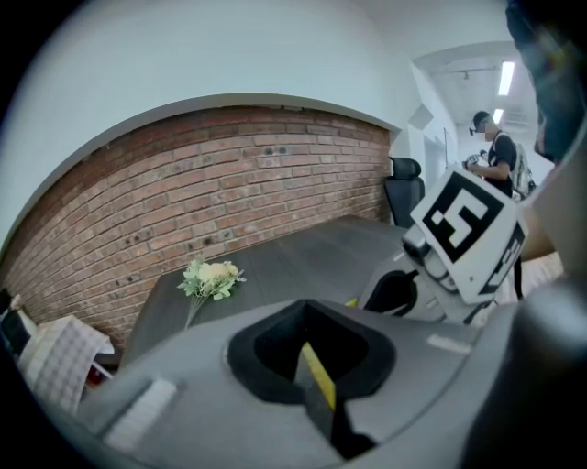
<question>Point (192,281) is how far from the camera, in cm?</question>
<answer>34.3 centimetres</answer>
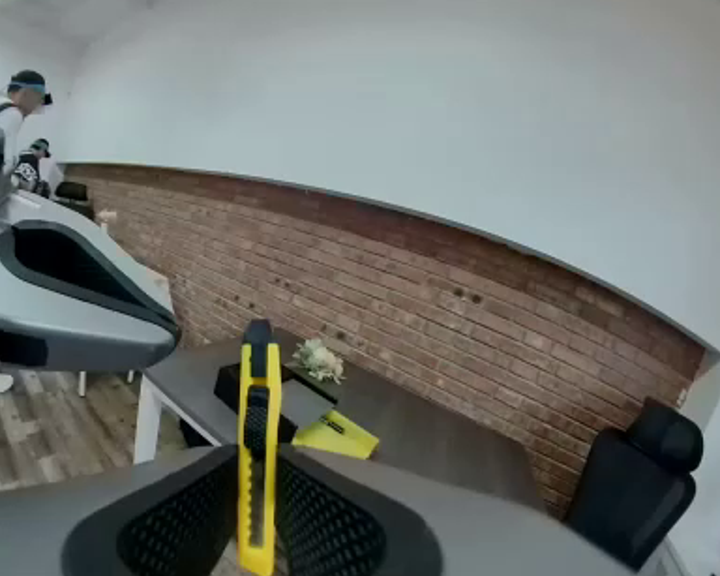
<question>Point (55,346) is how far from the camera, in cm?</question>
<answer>6.0 centimetres</answer>
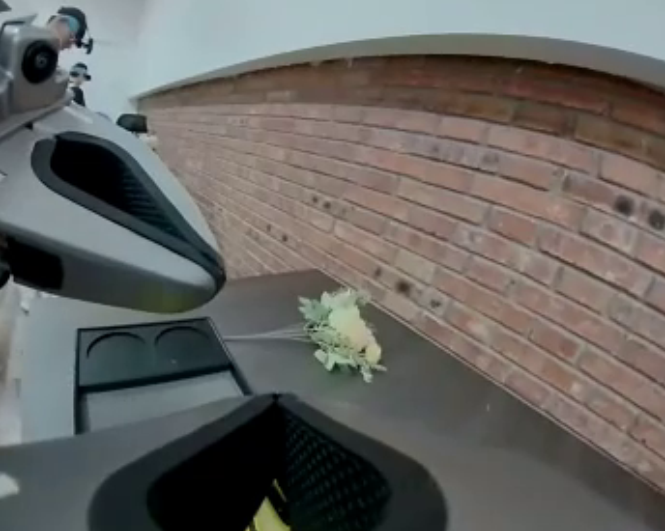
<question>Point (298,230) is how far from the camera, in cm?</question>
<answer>104.0 centimetres</answer>
